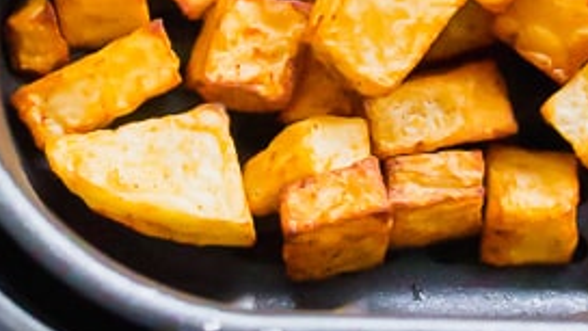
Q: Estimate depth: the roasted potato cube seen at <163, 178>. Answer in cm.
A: 52
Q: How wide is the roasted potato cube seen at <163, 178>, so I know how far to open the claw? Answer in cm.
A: 2
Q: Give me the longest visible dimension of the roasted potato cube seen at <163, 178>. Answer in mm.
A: 32
